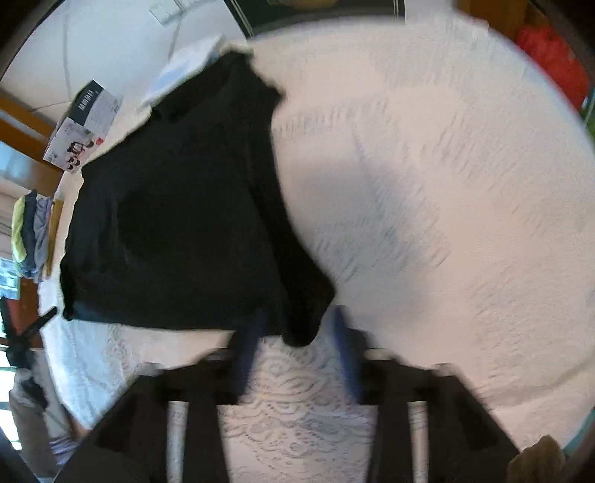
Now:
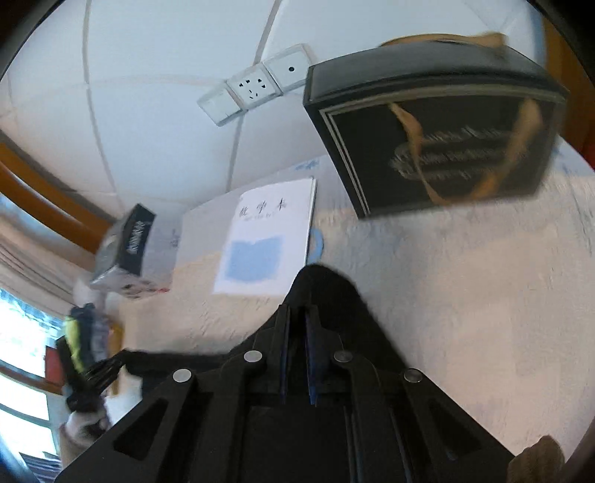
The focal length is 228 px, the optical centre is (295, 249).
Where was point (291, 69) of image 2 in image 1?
out of view
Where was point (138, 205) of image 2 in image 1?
[92, 81]
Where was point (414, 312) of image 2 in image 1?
[284, 55]
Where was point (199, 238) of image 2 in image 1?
[134, 96]
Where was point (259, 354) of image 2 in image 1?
on the gripper
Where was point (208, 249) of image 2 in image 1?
[138, 97]
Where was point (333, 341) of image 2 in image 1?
on the gripper
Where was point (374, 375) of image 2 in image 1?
on the gripper
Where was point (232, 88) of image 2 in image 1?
out of view
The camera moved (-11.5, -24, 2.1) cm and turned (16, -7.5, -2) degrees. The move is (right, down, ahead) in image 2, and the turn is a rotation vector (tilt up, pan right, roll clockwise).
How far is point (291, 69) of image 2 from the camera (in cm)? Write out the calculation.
Match in image 1: out of view, so can't triangulate
Depth ≈ 38.8 cm
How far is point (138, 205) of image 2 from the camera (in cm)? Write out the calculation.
Match in image 1: (92, 81)
Lens distortion: too large to triangulate
Depth ≈ 40.7 cm
